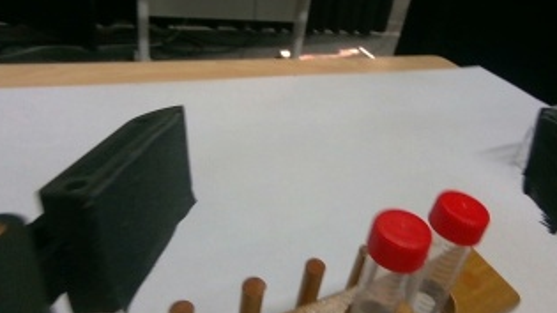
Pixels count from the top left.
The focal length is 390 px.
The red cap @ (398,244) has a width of 1.9 cm.
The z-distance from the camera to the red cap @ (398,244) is 12.5 cm.
